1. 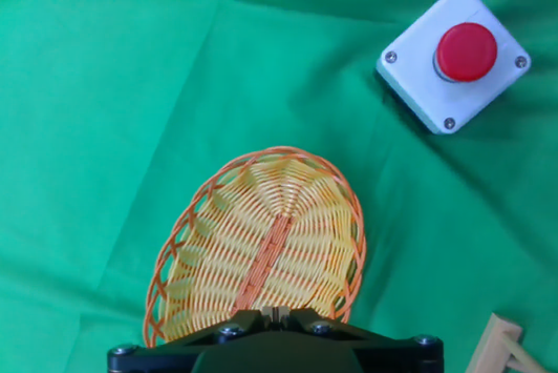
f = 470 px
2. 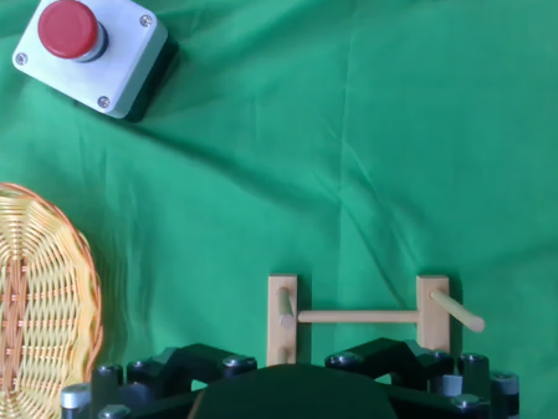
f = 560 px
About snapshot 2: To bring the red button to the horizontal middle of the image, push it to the right.
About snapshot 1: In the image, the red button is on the right.
